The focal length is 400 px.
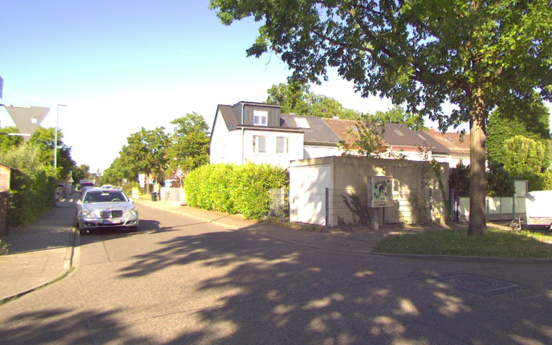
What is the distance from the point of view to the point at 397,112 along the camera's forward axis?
68933mm

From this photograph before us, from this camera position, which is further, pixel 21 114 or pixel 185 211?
pixel 185 211

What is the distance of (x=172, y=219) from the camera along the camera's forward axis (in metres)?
17.3

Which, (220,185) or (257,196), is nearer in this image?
(257,196)

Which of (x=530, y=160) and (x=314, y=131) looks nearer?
(x=530, y=160)

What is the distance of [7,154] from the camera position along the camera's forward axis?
615 inches

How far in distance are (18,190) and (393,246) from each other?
11705mm

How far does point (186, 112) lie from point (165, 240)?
5082 centimetres

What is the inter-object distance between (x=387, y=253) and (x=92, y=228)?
994 centimetres

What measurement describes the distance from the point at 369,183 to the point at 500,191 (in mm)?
8082

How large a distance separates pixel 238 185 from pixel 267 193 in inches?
107

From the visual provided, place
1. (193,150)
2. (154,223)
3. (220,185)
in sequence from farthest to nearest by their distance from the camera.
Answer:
1. (193,150)
2. (220,185)
3. (154,223)

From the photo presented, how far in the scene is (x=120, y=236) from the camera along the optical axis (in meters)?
11.6

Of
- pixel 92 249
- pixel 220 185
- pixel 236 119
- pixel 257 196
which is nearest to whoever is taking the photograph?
pixel 92 249

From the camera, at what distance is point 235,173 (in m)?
19.4

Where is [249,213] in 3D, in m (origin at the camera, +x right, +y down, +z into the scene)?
(-1.16, 1.80, 18.21)

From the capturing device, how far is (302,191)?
1535 cm

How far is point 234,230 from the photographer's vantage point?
1352 centimetres

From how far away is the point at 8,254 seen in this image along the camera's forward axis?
8301mm

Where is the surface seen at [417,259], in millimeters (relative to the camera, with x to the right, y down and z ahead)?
(2987, 1754, 8259)

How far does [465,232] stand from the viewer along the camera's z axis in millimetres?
10616

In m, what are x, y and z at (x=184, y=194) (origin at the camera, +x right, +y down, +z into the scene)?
(-7.10, 1.70, 31.72)

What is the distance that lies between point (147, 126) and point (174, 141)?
6685 mm
